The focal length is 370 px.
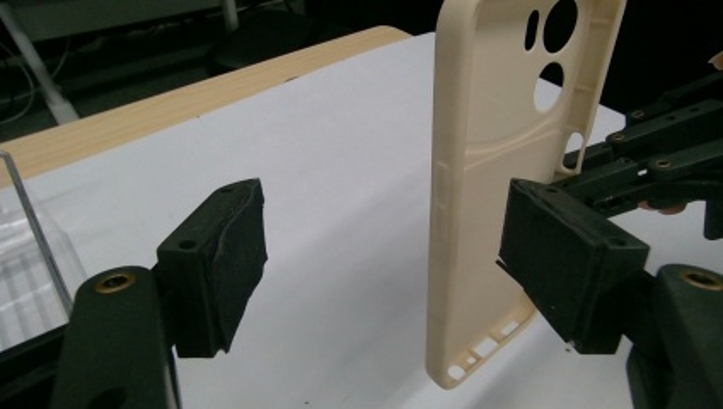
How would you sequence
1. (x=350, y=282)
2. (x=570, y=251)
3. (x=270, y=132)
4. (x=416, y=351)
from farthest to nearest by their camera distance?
(x=270, y=132)
(x=350, y=282)
(x=416, y=351)
(x=570, y=251)

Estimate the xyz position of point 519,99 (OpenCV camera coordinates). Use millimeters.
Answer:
(57, -37, 132)

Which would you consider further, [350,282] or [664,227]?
[664,227]

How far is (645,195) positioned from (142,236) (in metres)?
0.303

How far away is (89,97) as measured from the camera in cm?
141.6

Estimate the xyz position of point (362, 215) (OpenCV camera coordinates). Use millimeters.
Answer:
(2, 10, 303)

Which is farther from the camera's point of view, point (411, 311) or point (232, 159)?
point (232, 159)

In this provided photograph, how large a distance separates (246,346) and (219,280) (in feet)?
0.559

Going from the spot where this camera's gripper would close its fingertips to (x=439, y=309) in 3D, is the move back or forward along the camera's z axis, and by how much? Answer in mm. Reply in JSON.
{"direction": "forward", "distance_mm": 32}

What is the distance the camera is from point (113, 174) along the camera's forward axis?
0.310m

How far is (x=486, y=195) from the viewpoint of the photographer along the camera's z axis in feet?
0.475

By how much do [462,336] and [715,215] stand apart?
116 mm

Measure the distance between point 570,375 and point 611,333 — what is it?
0.194 m

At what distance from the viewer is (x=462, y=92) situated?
9.8 centimetres

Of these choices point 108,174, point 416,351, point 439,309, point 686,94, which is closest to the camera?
point 439,309

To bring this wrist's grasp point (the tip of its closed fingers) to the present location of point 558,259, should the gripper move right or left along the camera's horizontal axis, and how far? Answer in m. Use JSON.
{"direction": "right", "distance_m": 0.031}

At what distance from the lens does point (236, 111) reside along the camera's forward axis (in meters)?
0.387

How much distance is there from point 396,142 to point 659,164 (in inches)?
9.60

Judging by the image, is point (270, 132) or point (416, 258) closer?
point (416, 258)

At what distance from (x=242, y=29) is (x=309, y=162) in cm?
84.5

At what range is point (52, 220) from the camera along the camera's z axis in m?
0.272

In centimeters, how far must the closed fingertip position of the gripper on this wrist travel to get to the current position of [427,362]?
8.9

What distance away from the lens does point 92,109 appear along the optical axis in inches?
53.92

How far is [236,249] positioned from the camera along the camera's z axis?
81 millimetres

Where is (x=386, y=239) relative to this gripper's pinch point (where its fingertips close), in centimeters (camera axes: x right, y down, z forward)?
(1.0, 2.1, 17.6)

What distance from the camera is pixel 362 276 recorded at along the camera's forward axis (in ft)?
0.863

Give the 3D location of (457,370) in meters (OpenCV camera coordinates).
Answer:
(0.054, 0.091, 0.200)
